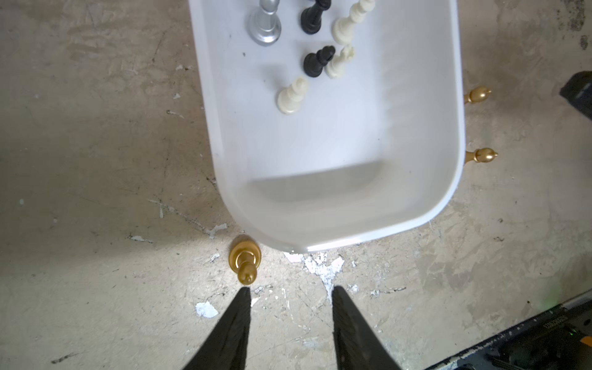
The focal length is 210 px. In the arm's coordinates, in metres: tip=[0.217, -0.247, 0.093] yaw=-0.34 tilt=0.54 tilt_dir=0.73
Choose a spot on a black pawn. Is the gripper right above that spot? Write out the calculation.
Black pawn: at (311, 14)
Spot straight below the gripper: (266, 245)
Offset right in the image: about 0.032 m
Offset up in the image: about 0.173 m
Image right, in the arm's axes = (cos(yaw), sin(yaw)) = (cos(-0.34), sin(-0.34)) = (0.943, -0.333)
Image up, in the arm's axes = (-sin(yaw), cos(yaw)) = (0.333, 0.943)
Move = offset right * image right + offset up * image up = 0.032 * (0.943, -0.333) + 0.173 * (0.333, 0.943) = (0.088, 0.152) m
Goal = tip + move = (0.217, -0.247) + (0.088, 0.152) = (0.305, -0.095) m
Length of the move = sqrt(0.088^2 + 0.152^2) = 0.176 m
Lined up (within 0.02 m)? 0.176 >= 0.02, so no
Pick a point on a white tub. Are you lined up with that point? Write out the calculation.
White tub: at (336, 175)
Spot straight below the gripper: (266, 245)
Offset right in the image: about 0.063 m
Offset up in the image: about 0.056 m
Image right, in the arm's axes = (cos(yaw), sin(yaw)) = (cos(-0.34), sin(-0.34)) = (0.943, -0.333)
Image up, in the arm's axes = (-sin(yaw), cos(yaw)) = (0.333, 0.943)
Move = offset right * image right + offset up * image up = 0.063 * (0.943, -0.333) + 0.056 * (0.333, 0.943) = (0.078, 0.032) m
Goal = tip + move = (0.217, -0.247) + (0.078, 0.032) = (0.295, -0.215) m
Length of the move = sqrt(0.078^2 + 0.032^2) = 0.084 m
Lined up (within 0.02 m)? 0.084 >= 0.02, so no
